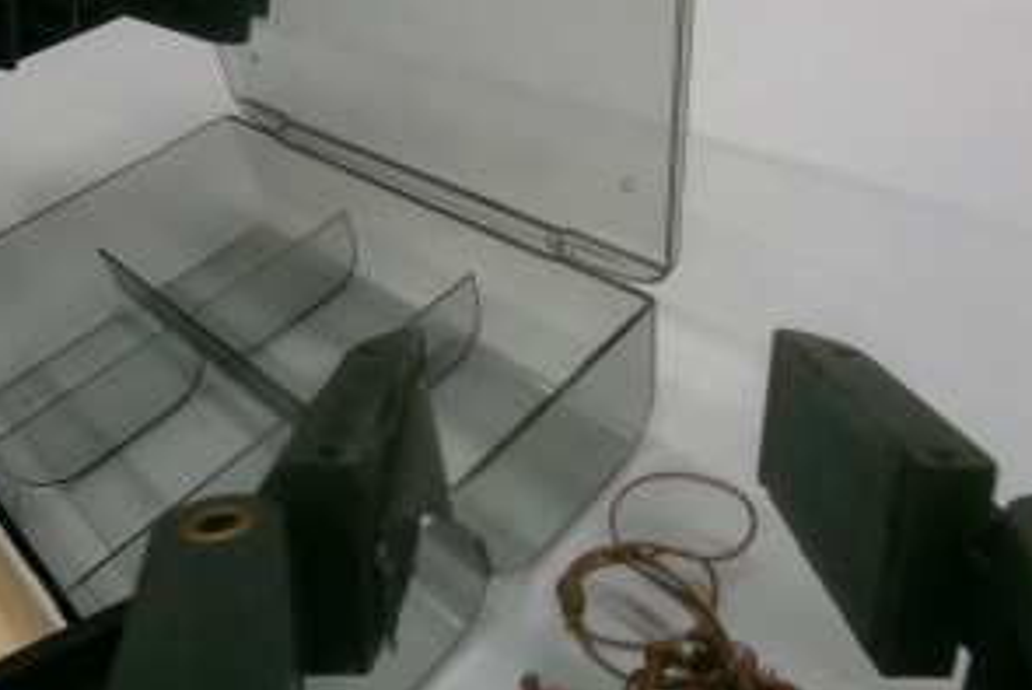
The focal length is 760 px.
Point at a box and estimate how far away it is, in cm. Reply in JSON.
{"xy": [432, 183], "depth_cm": 21.1}
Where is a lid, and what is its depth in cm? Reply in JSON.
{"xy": [536, 127], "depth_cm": 17.9}
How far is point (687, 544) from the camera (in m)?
0.172
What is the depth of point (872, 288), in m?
0.224
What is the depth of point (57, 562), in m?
0.191
